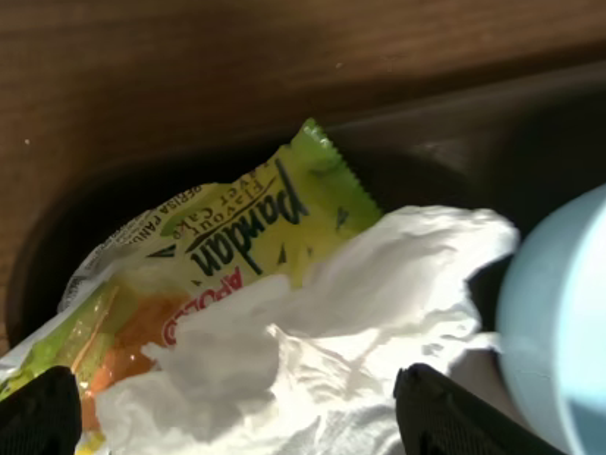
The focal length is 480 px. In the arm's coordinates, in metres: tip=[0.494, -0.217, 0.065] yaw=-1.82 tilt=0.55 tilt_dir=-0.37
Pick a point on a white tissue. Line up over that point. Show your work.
White tissue: at (263, 410)
Where the gripper would land: (223, 360)
Gap right in the image ≈ 0.010 m
Gap up in the image ≈ -0.013 m
Image right, in the arm's axes = (cos(yaw), sin(yaw)) = (cos(-1.82), sin(-1.82)) = (-0.247, -0.969)
Image up, in the arm's axes = (-sin(yaw), cos(yaw)) = (0.969, -0.247)
Move = gap right · image right + gap up · image up = 0.010 · (-0.247, -0.969) + (-0.013) · (0.969, -0.247) = (-0.015, -0.006) m
Target = tip + move = (0.494, -0.217) + (-0.015, -0.006) = (0.479, -0.223) m
Length of the move = √((-0.015)² + (-0.006)²) = 0.016 m
Lined up before the move (within 0.02 m)? 0.016 < 0.02, so yes
